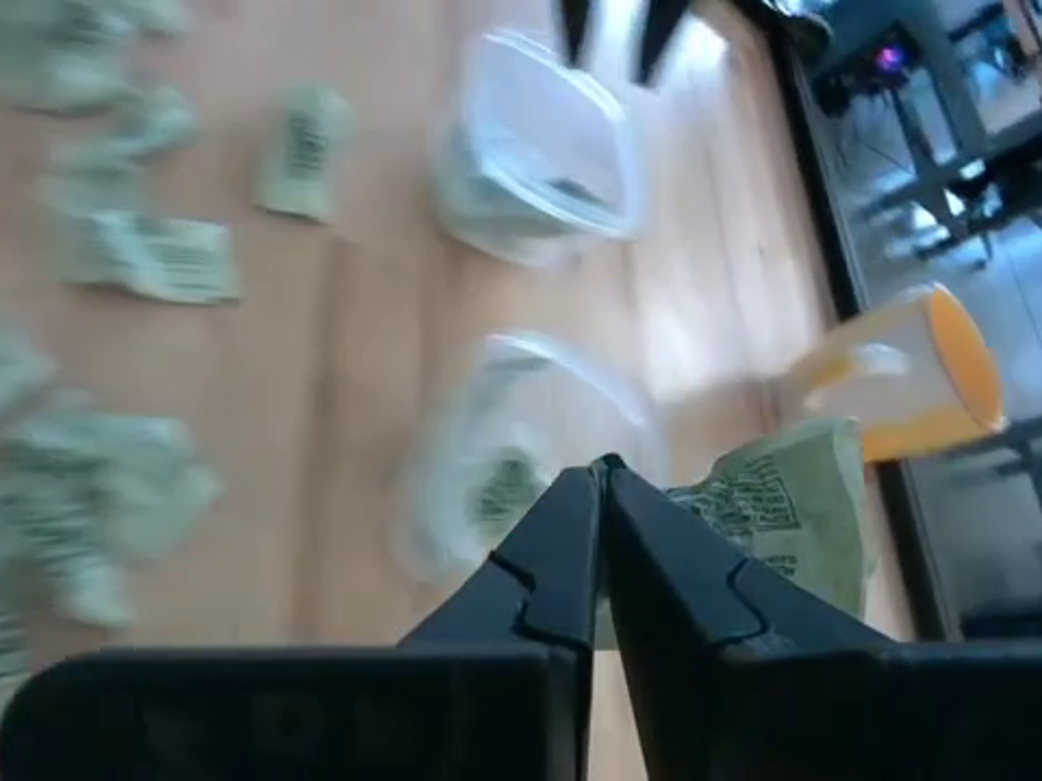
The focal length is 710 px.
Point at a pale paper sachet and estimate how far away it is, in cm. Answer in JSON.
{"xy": [313, 131], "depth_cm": 26.4}
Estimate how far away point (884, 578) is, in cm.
44.5
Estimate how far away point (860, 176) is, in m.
3.265
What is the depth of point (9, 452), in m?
0.171
